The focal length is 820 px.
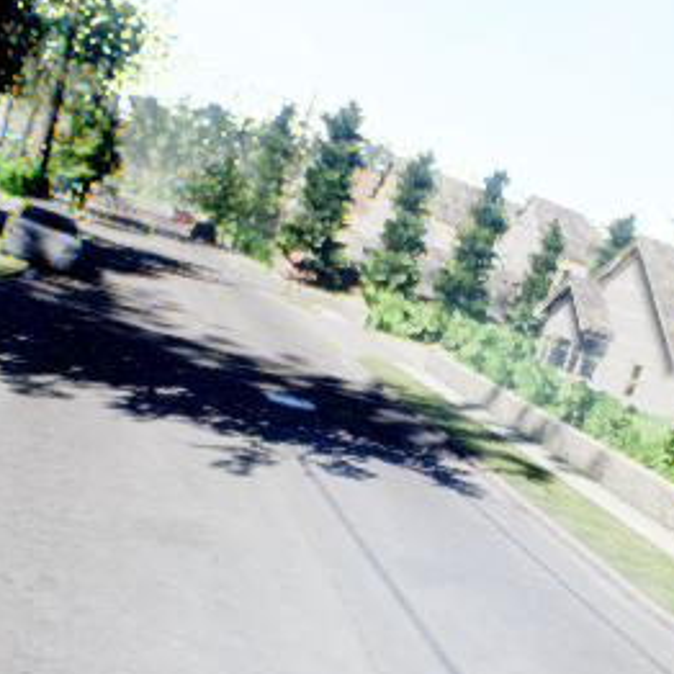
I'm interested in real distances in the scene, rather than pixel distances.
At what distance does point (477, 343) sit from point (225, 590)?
20.7 metres

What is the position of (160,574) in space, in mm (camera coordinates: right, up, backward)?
(-1485, -2113, -7414)

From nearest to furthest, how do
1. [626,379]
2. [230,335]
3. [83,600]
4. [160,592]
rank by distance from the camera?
1. [83,600]
2. [160,592]
3. [230,335]
4. [626,379]

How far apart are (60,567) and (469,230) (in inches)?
2149

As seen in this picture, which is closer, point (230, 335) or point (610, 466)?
point (610, 466)

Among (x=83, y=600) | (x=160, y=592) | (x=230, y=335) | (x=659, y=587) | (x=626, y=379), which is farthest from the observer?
(x=626, y=379)

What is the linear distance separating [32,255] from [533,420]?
14276 mm

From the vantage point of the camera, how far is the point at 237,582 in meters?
7.63

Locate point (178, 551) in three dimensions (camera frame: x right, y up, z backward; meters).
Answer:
(-1.44, -2.07, -8.04)

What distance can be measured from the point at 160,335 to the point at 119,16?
14.4 m

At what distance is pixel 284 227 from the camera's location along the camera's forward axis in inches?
2300

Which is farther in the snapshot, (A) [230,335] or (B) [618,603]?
(A) [230,335]

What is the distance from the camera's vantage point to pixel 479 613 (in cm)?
824

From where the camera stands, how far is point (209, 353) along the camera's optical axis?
19824 mm

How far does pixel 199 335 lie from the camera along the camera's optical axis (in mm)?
22088

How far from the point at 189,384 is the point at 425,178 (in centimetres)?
4486

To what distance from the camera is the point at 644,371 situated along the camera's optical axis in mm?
33102

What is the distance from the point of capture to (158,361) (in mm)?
17162

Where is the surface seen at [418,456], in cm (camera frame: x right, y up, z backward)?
(155, -225, -1517)

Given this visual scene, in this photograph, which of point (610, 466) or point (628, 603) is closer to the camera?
point (628, 603)

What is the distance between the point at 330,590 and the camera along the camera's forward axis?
793 cm

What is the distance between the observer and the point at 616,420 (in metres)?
18.2

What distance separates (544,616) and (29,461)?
579 cm
